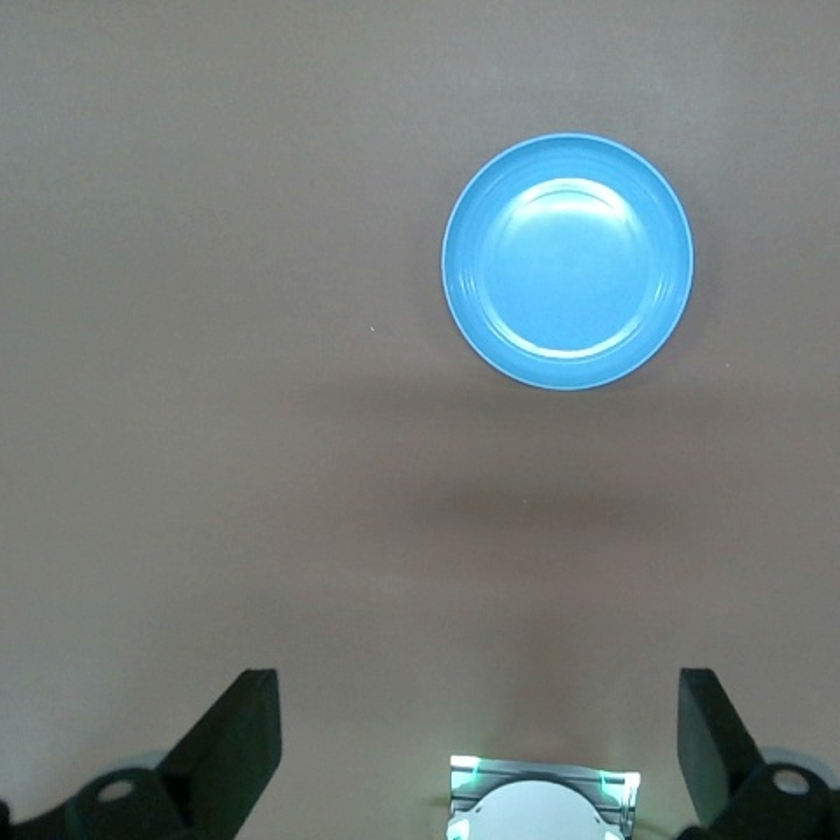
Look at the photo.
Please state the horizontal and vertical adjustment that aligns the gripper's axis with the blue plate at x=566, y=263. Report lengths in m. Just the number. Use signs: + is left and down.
(-0.044, -0.161)
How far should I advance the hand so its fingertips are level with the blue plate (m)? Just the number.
0.402
